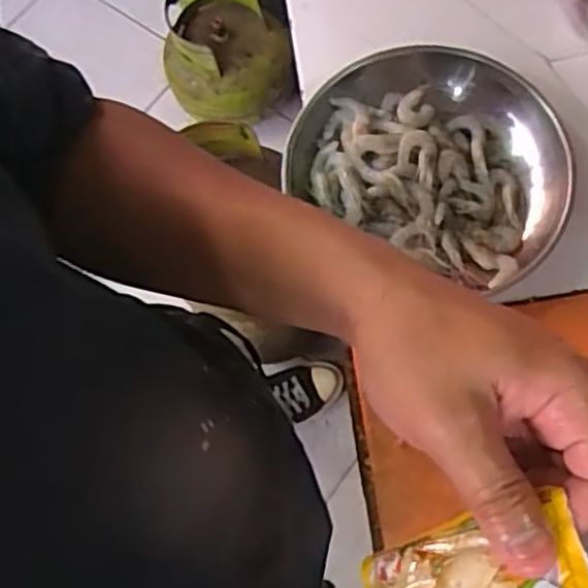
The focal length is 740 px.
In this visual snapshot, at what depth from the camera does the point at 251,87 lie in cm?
156.3

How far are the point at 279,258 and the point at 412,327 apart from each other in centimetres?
8.2

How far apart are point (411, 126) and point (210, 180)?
0.352 metres

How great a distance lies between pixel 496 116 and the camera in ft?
2.234

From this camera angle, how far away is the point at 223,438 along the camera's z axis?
40.5cm

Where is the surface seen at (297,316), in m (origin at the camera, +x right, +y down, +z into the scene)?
(0.003, 0.009, 0.333)

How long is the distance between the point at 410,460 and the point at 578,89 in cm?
40.2

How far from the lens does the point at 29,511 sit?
263 millimetres

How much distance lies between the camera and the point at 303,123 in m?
0.698

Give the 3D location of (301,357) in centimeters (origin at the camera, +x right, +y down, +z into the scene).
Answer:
(2.3, 12.4, 151.2)

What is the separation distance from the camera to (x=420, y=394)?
26.0 cm

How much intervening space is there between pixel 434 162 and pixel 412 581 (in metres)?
0.447

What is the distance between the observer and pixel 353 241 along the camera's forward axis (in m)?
0.305

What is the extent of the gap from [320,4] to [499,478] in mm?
642

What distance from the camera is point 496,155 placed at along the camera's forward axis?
0.682 m

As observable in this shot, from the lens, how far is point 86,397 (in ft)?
0.964

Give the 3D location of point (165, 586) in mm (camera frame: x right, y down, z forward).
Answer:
(-53, 126, 337)
